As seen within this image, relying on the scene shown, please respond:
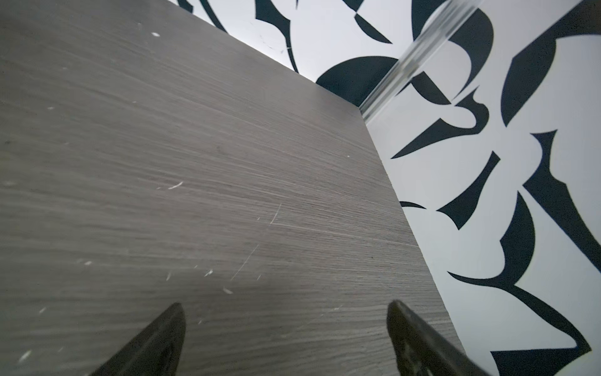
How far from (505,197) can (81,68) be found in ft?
1.671

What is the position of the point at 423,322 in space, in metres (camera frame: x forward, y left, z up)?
(0.075, -0.048, -0.045)

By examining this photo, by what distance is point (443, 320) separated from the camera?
0.247 meters

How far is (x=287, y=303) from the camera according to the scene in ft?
0.538

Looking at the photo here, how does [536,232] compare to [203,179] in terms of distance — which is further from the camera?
[536,232]

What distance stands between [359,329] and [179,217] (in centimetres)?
17.5

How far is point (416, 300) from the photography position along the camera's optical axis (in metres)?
0.244

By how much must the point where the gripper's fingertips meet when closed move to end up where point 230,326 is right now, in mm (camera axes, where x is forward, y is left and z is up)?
(43, 38, -34)

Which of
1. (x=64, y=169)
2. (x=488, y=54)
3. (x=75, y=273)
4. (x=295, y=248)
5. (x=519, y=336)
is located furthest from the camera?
(x=488, y=54)

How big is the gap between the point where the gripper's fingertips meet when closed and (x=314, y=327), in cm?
9.0

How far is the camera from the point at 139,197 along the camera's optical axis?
0.150m

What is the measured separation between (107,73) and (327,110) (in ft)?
1.032

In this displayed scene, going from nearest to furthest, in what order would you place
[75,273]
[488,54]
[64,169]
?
[75,273] < [64,169] < [488,54]

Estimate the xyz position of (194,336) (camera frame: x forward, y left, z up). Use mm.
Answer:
(126, 57, -83)

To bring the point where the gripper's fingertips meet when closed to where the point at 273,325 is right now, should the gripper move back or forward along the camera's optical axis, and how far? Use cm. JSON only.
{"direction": "forward", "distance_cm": 5.6}

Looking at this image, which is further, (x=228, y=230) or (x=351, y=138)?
(x=351, y=138)

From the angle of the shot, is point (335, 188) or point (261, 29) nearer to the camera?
point (335, 188)

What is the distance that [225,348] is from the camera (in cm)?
13.0

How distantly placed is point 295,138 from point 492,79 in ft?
1.080

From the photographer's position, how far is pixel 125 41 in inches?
8.91

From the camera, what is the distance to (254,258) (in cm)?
16.9

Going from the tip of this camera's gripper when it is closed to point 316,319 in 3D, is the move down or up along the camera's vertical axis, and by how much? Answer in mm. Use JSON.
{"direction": "down", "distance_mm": 49}

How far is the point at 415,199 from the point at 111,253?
448 millimetres

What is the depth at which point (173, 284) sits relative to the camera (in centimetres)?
13.4

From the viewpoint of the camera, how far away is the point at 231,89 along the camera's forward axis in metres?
0.275

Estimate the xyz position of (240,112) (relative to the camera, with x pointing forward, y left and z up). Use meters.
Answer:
(0.259, 0.061, 0.087)

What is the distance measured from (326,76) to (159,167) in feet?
1.380
